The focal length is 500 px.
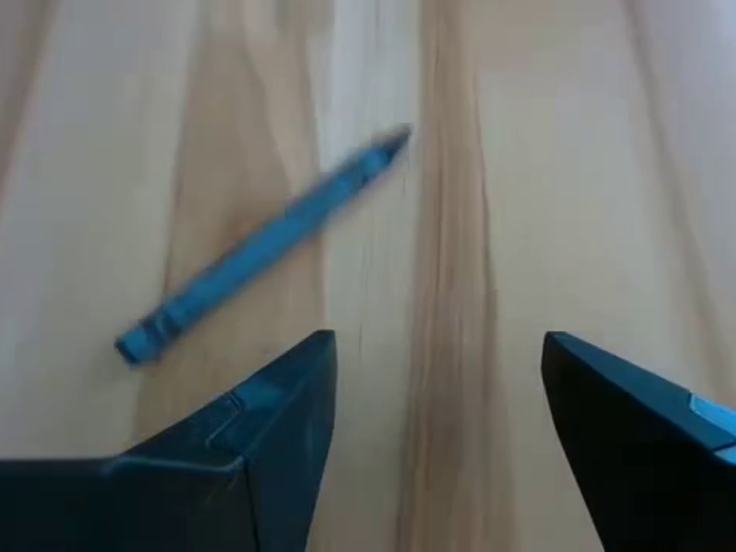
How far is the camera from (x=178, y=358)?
112 mm

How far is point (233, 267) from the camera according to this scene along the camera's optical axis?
0.381 ft

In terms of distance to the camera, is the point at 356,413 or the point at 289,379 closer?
the point at 289,379

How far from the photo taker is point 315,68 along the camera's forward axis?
134 millimetres

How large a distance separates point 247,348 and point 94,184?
0.184ft

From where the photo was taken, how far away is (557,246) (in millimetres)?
118

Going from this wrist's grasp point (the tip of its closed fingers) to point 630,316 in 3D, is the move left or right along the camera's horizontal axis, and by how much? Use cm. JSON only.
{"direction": "right", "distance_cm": 4.3}

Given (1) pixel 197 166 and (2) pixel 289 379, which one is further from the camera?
(1) pixel 197 166

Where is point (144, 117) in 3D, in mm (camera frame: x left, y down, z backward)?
(56, -40, -130)

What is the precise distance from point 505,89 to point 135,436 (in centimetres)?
12.2

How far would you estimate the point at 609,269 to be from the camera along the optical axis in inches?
4.55

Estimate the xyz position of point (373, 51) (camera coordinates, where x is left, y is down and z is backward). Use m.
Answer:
(-0.002, -0.061, -0.136)

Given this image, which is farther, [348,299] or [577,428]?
[348,299]

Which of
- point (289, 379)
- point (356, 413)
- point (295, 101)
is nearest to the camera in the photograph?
point (289, 379)

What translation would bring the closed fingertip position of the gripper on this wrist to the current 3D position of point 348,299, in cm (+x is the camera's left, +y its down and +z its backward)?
(2.3, -1.3, -0.8)

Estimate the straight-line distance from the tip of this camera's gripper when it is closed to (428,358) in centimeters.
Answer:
0.6

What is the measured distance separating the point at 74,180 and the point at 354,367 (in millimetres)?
82

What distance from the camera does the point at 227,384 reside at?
111mm

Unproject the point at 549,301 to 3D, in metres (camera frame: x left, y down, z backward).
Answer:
(-0.043, 0.006, -0.114)

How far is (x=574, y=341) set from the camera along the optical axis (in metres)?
0.097

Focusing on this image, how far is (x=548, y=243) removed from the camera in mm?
118

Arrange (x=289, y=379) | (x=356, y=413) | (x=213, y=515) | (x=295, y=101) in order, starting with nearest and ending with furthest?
(x=213, y=515), (x=289, y=379), (x=356, y=413), (x=295, y=101)

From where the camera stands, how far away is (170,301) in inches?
4.49

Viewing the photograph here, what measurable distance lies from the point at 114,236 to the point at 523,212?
98 millimetres

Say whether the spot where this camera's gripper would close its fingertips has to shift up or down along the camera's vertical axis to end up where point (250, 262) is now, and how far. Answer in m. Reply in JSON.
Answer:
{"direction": "up", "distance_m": 0.021}

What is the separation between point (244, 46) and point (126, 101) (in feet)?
0.110
